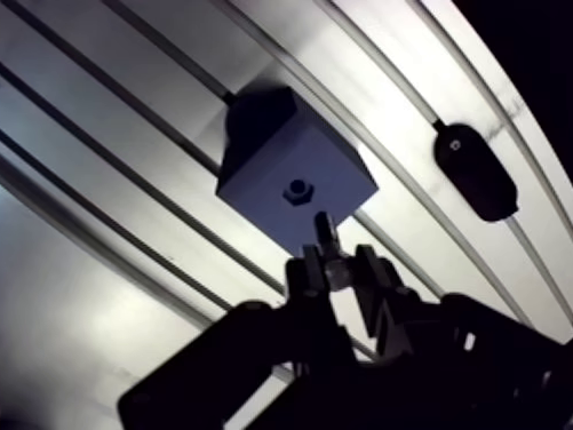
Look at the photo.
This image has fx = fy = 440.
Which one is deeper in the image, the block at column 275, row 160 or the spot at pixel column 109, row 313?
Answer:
The spot at pixel column 109, row 313 is further away.
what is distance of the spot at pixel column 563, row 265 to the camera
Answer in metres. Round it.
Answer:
It's about 0.41 m away.
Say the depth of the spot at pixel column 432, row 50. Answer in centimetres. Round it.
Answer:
Roughly 30 cm.
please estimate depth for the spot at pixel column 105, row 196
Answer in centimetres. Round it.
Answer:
That's 35 cm.
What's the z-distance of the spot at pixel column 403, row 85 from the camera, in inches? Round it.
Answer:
Roughly 13 in.
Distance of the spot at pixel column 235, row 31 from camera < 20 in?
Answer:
Yep
